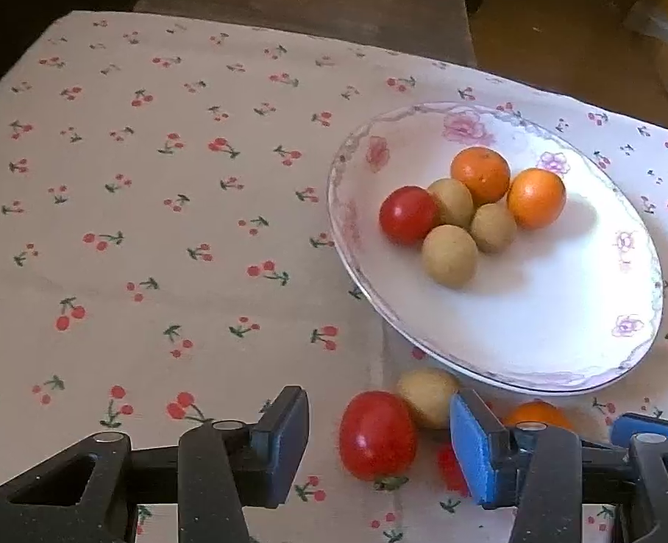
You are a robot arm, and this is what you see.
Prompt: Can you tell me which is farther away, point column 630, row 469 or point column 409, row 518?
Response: Point column 409, row 518.

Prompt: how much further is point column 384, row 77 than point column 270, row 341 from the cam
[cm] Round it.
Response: About 12 cm.

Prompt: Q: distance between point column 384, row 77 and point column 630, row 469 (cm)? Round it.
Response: About 32 cm.

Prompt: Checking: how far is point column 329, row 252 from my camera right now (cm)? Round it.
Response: About 27 cm.

